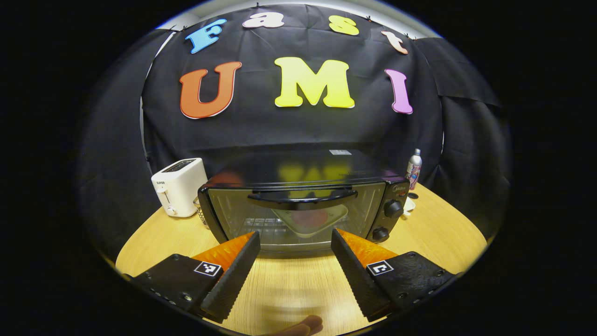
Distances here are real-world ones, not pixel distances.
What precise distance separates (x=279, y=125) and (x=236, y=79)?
0.287 meters

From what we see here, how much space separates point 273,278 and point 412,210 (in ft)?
1.411

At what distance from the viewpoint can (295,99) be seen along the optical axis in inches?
19.05

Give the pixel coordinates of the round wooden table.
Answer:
(438, 233)

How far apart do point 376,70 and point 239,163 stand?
0.739m

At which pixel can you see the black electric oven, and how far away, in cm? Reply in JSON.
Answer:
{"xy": [303, 205], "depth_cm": 15.3}

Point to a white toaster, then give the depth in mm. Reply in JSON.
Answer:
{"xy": [179, 186], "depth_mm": 303}

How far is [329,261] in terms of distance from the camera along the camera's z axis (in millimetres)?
232

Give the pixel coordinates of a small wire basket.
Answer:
(201, 215)

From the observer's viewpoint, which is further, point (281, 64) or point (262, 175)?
point (281, 64)

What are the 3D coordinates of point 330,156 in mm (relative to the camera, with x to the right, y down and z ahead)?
(69, -35, 296)

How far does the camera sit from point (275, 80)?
1.509 feet

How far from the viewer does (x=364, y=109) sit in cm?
51.3

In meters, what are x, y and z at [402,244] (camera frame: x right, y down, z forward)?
(0.241, 0.190, 0.235)

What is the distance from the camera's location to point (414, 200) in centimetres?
38.2

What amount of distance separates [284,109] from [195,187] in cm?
42.4

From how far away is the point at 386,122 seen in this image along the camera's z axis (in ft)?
1.762

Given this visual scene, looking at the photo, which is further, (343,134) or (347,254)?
(343,134)

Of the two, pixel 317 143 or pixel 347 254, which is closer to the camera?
pixel 347 254

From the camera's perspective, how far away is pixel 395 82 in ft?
1.532

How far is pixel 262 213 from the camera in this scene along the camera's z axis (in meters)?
0.191
